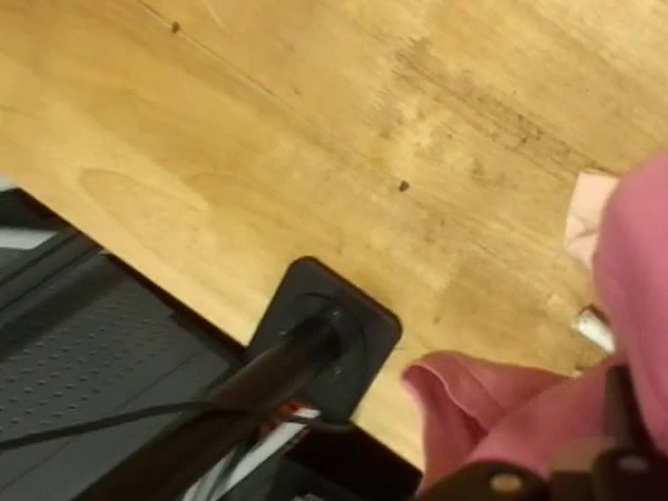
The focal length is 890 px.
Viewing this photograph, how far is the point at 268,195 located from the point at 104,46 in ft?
0.41

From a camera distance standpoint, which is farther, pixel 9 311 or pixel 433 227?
pixel 9 311

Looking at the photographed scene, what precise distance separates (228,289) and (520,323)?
0.18 meters

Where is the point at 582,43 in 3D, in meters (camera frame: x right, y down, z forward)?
(0.120, -0.101, 0.424)

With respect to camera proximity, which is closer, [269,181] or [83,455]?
[269,181]

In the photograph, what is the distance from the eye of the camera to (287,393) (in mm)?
470

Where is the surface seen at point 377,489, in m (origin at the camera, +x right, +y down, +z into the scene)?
(0.053, 0.293, 1.084)

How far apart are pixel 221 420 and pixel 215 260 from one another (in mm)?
156

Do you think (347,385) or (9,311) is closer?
(347,385)

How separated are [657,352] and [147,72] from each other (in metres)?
0.45

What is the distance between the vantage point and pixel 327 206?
513 millimetres

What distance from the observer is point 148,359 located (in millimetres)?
1451

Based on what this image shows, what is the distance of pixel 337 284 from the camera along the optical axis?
51.7 cm

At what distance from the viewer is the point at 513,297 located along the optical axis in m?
0.48

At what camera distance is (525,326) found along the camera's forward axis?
481 mm

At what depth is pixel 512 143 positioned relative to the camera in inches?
17.86

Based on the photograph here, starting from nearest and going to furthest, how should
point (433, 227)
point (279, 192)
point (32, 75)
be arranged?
point (433, 227) < point (279, 192) < point (32, 75)

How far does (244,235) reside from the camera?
0.54 meters

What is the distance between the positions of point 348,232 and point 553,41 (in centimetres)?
15.8

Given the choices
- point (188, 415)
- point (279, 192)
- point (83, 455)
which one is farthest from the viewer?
point (83, 455)

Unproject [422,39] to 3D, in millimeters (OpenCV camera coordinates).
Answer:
(46, -107, 459)

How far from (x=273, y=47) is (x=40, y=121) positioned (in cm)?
17.2

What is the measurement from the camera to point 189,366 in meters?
1.49
